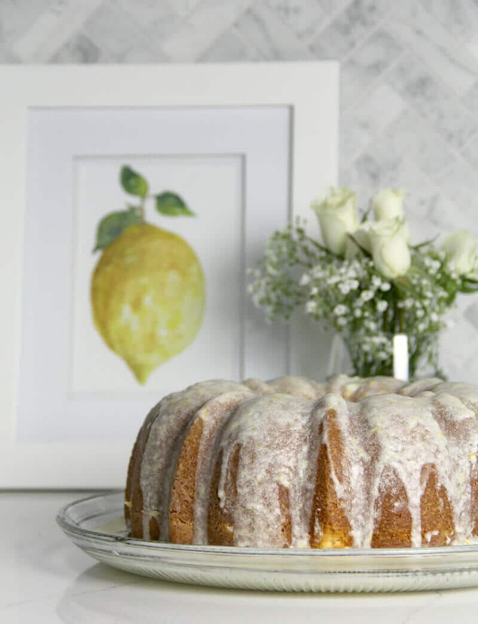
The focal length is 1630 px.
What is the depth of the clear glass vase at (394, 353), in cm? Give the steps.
Opposite edges: (330, 356), (438, 356)
Physical size ≈ 7.2 cm
Size in pixels = 438 − 330 = 108 px
Distance from the camera = focal length × physical size / size in pixels = 1630 × 7.2 / 108 = 108.7 cm
